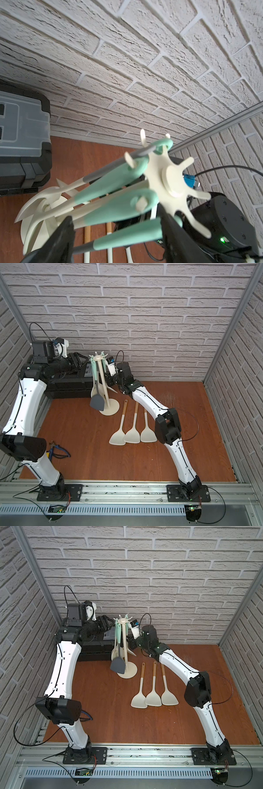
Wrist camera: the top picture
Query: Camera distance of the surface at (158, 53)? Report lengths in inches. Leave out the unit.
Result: 14
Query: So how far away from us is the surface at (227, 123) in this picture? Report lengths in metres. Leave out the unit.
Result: 0.75
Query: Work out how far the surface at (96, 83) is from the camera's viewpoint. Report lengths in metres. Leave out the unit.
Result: 0.39
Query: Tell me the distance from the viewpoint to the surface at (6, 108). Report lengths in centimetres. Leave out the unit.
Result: 27
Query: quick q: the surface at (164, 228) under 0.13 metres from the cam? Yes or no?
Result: yes
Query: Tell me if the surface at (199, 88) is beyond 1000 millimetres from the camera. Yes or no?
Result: no
